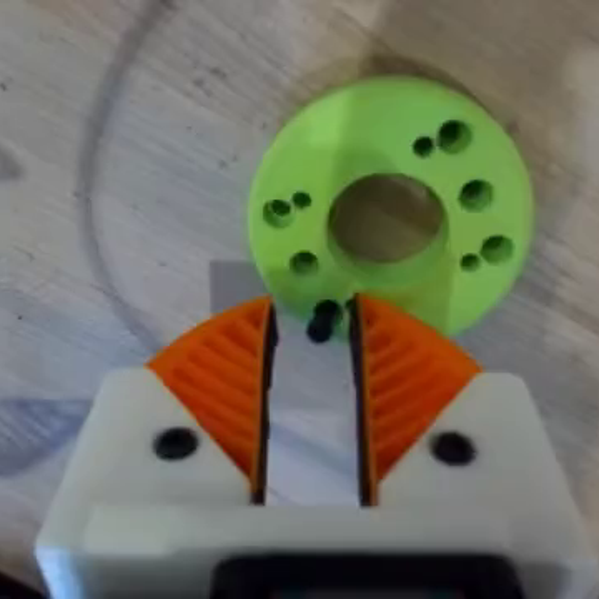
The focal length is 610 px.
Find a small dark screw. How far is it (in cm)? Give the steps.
Location: (321, 320)
Edge pixels: (313, 341), (333, 301)
Size in the image = sqrt((333 - 313)**2 + (341 - 301)**2) = 45 px
Actual size ~ 1.5 cm
Depth = focal length * actual size / size in the image = 610 * 1.5 / 45 = 20.3 cm
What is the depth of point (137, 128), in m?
0.20
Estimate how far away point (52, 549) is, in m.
0.12
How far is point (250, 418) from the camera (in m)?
0.15
